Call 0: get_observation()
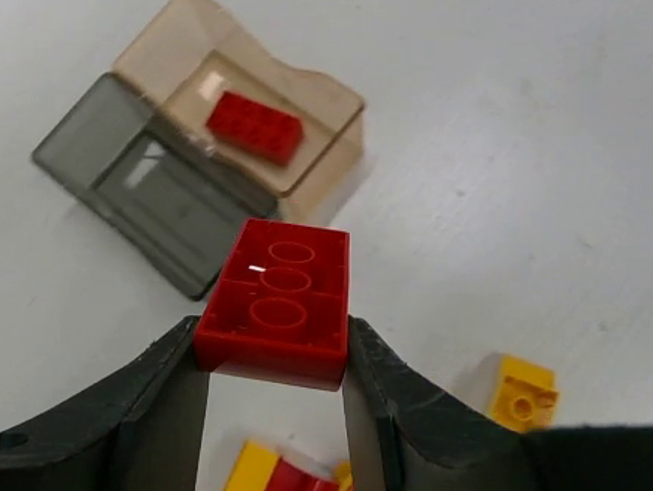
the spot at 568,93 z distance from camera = 0.418 m
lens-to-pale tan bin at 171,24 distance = 0.407 m
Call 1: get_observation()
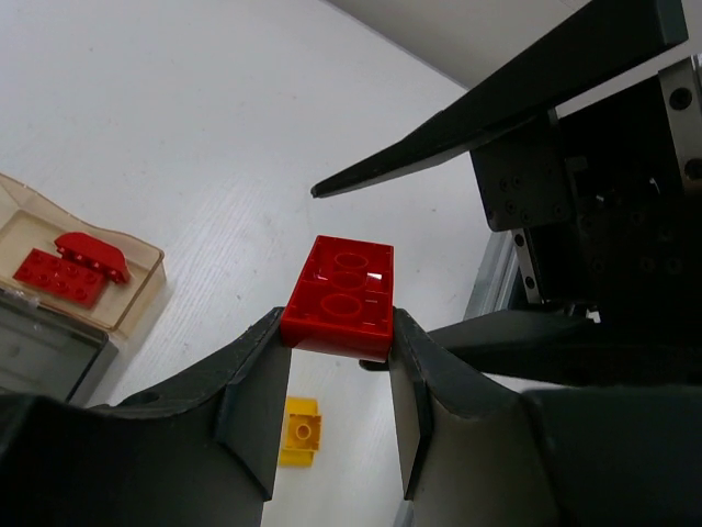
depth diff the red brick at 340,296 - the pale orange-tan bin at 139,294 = -0.222 m
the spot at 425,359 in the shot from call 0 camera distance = 0.378 m
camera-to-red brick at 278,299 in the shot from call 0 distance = 0.135 m
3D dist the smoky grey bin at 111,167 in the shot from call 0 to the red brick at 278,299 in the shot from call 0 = 0.349 m
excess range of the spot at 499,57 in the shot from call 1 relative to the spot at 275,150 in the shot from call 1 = 0.121 m
